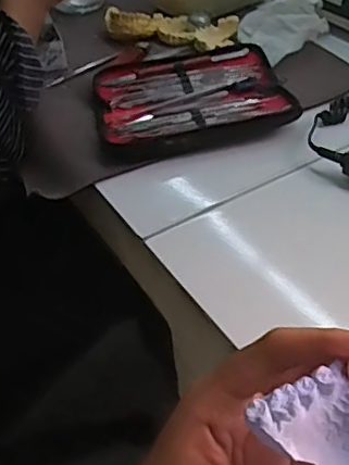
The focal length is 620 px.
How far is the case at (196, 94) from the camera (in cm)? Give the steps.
Endpoints: (98, 132), (293, 95)
Actual size ≈ 21.1 cm
Apparent size = sqrt((293 - 98)^2 + (132 - 95)^2) = 198 px
Distance from the camera = focal length * actual size / apparent size = 620 * 21.1 / 198 = 66.1 cm
